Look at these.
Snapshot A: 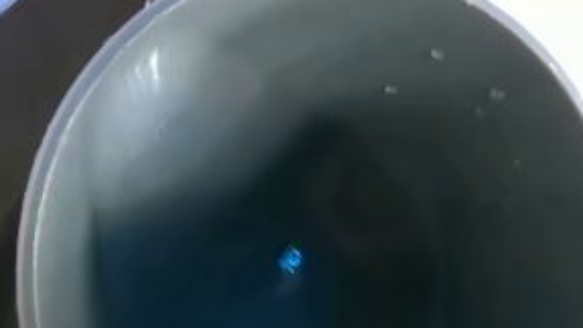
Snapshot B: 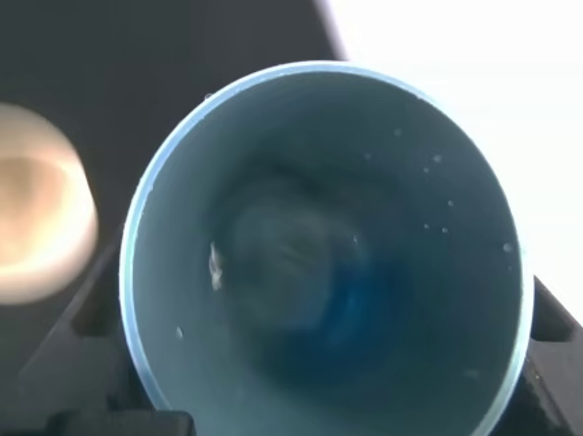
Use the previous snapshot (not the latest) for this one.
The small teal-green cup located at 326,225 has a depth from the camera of 14.2 centimetres.
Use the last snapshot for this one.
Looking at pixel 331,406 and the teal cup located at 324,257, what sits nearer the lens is pixel 331,406.
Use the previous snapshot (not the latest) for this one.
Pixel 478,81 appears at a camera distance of 9.0 centimetres.
